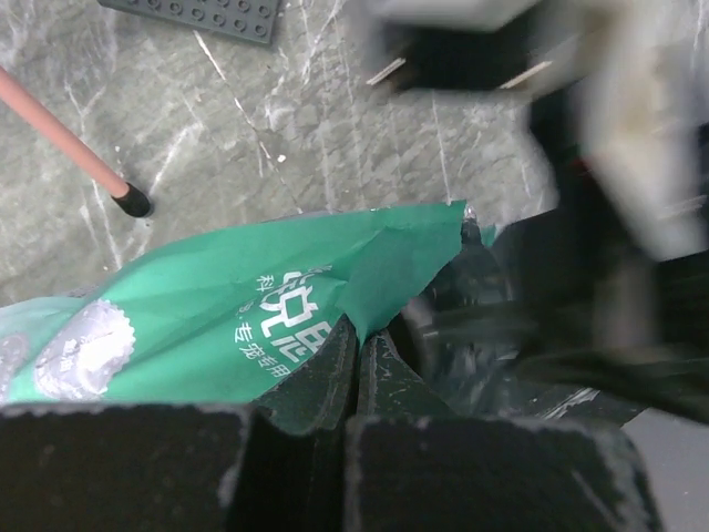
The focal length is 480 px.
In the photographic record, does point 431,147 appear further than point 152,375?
Yes

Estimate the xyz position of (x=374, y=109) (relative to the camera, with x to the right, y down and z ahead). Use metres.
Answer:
(0.019, -0.136, 0.416)

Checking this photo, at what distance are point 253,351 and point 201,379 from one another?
0.024 m

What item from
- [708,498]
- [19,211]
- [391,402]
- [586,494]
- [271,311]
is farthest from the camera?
[708,498]

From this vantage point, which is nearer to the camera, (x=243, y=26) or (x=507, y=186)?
(x=243, y=26)

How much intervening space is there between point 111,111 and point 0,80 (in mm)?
117

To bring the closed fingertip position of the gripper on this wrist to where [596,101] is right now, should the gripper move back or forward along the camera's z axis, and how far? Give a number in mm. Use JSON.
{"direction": "back", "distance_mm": 53}

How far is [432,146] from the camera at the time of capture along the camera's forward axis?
42.3 centimetres

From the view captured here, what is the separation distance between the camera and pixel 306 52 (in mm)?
409

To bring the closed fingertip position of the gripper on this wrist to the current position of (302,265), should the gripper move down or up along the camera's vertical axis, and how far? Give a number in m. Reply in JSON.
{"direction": "up", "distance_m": 0.019}

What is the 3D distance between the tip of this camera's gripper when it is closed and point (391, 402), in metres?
0.068

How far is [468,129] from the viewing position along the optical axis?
42.7 cm

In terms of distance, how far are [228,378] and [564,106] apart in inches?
5.37

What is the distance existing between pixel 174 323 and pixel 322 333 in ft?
0.202

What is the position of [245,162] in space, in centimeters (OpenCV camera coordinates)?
(-8.9, -8.6, 40.3)

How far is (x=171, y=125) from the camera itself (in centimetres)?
39.6

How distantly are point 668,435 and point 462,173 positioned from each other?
1.079ft

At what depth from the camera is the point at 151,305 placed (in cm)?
18.7

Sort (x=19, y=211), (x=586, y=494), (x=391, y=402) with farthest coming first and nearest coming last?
1. (x=19, y=211)
2. (x=391, y=402)
3. (x=586, y=494)

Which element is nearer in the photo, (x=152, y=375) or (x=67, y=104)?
(x=152, y=375)

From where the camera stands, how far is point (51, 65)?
385mm

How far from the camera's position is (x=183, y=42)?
0.397 metres

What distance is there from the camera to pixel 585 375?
0.524ft

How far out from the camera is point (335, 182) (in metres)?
0.412

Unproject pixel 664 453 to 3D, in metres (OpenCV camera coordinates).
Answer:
(0.306, 0.185, 0.447)

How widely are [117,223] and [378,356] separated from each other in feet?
1.143

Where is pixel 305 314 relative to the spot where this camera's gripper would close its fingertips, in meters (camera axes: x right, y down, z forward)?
(-0.020, -0.002, 0.010)
